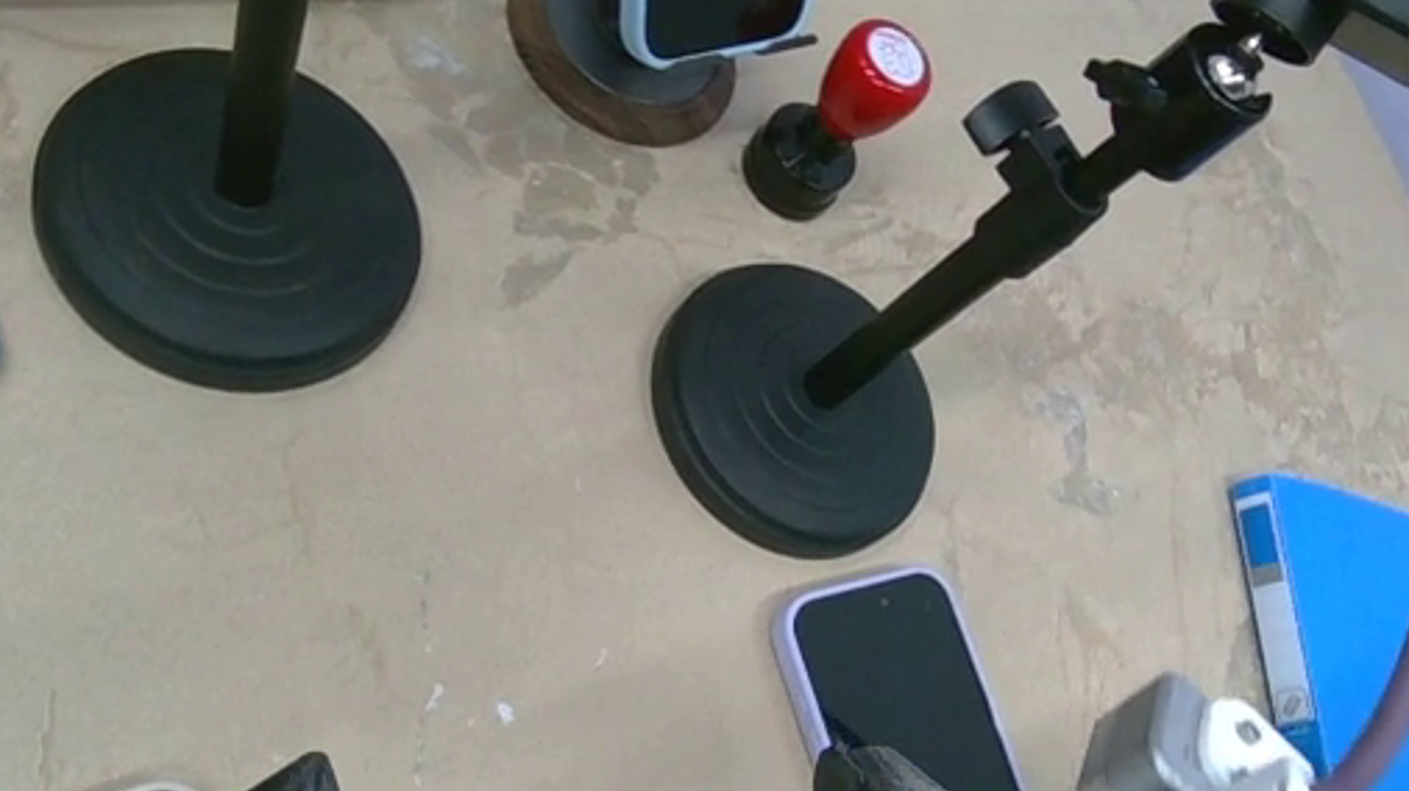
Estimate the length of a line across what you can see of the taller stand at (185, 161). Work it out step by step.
Physical size: about 10.1 cm
Endpoints: (33, 198), (361, 119)
Apparent size = sqrt((361 - 33)^2 + (198 - 119)^2) = 337 px
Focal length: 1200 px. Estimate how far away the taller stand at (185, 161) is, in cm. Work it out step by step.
Depth = focal length * physical size / apparent size = 1200 * 10.1 / 337 = 36.0 cm
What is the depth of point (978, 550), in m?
0.462
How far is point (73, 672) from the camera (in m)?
0.313
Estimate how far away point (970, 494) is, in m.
0.469
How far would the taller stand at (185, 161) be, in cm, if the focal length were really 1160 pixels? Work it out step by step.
Depth = focal length * physical size / apparent size = 1160 * 10.1 / 337 = 34.8 cm
